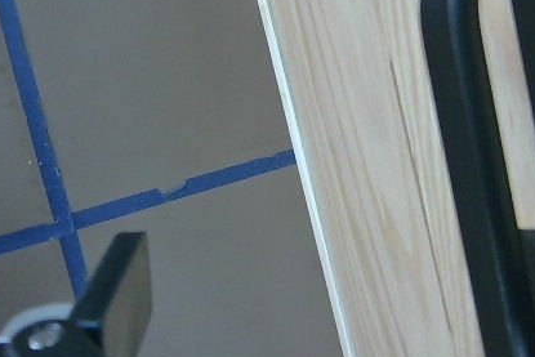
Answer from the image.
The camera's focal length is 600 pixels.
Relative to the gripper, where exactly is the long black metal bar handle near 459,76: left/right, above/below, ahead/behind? 26 millimeters to the right, 50 millimeters up, 21 millimeters back
